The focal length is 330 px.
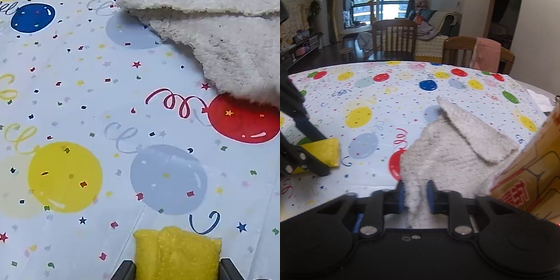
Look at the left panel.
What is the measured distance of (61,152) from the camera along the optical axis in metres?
0.20

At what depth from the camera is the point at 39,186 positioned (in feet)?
0.63

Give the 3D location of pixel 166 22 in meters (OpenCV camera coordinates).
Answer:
(0.018, -0.086, 0.232)

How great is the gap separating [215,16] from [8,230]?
0.20 m

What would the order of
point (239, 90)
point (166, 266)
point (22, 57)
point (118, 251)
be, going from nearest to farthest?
point (166, 266) → point (118, 251) → point (239, 90) → point (22, 57)

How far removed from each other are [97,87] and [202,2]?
99 mm

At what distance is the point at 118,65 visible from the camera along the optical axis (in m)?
0.23

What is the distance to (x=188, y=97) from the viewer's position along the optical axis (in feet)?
0.68

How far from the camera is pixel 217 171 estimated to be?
182 mm

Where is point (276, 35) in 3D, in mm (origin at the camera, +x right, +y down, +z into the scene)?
(96, -80, 219)

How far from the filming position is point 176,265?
0.14 metres

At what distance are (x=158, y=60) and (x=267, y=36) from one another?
7.9 cm

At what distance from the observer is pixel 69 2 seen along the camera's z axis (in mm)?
271

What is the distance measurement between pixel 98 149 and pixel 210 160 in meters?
0.07

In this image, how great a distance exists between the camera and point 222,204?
173 mm

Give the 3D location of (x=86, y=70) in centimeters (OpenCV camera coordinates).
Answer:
(-3.8, -4.9, 22.9)

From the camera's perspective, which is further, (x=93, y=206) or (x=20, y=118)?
(x=20, y=118)

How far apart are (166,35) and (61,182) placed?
0.413 feet

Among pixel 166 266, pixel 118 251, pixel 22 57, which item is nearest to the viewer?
pixel 166 266

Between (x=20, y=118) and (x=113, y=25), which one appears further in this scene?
(x=113, y=25)

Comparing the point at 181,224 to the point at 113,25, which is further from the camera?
the point at 113,25

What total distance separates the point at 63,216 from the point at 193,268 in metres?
0.08

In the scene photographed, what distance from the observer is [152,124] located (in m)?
0.20
